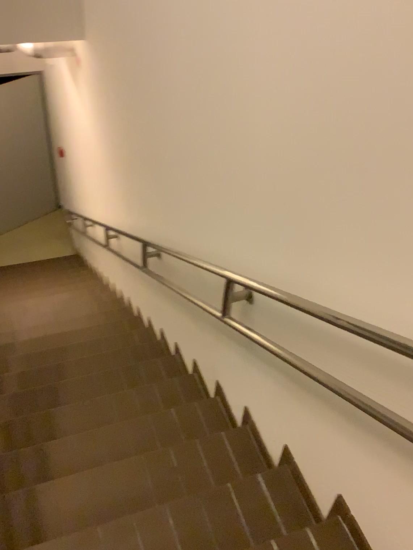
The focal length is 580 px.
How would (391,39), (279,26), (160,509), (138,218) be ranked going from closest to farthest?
(391,39) < (279,26) < (160,509) < (138,218)

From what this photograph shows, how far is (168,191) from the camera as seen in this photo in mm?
2618

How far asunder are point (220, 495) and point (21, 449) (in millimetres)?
907

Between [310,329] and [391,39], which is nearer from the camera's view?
[391,39]

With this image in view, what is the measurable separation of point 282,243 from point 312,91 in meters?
0.45

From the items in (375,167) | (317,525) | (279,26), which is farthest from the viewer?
(317,525)

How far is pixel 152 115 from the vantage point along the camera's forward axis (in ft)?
8.64

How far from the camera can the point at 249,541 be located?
163 cm

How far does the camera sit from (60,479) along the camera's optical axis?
2.07m

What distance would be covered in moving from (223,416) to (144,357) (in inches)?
38.8

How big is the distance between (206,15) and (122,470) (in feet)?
5.20

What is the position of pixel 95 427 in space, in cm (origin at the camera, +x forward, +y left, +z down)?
(245, 47, 65)

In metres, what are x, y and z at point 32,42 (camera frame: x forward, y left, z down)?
(3.86, 1.15, -1.54)

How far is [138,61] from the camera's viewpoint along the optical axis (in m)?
2.67

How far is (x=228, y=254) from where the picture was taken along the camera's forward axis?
205cm

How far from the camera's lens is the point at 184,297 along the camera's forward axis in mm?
2621

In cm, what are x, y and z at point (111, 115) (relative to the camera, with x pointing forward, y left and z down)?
(340, 56, -93)

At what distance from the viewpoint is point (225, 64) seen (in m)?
1.76

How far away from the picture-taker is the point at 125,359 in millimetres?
3234

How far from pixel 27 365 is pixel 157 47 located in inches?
76.4

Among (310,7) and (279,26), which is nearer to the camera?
(310,7)

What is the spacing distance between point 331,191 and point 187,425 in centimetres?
139

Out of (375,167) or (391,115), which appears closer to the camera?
(391,115)
